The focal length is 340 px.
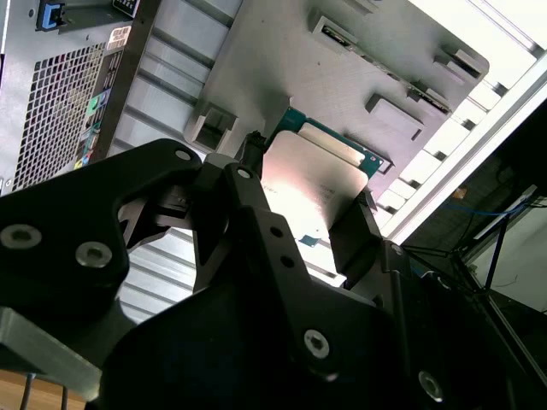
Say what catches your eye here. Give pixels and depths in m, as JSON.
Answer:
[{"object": "cpu", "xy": [313, 170], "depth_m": 0.143}, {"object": "tray", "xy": [273, 69], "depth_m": 0.304}]

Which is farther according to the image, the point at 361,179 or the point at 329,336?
the point at 361,179

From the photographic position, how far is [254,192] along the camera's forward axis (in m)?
0.104

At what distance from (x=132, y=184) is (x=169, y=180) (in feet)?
0.045

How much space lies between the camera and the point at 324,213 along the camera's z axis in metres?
0.149

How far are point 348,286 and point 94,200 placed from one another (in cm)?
9.0

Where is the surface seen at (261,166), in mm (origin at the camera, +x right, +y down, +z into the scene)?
(-4, -14, 136)

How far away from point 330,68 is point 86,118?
0.703 feet

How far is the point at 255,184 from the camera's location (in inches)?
4.30

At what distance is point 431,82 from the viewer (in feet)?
1.008

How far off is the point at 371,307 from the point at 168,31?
0.296 m

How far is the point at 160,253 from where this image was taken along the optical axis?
429mm

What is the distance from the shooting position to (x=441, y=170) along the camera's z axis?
36.1cm

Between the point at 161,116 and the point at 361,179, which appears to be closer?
the point at 361,179

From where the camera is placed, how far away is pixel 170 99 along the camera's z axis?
0.326m

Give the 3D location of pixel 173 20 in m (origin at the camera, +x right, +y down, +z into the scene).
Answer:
(-0.086, -0.158, 0.289)

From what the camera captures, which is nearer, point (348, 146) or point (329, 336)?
point (329, 336)

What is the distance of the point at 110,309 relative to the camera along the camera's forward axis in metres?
0.066
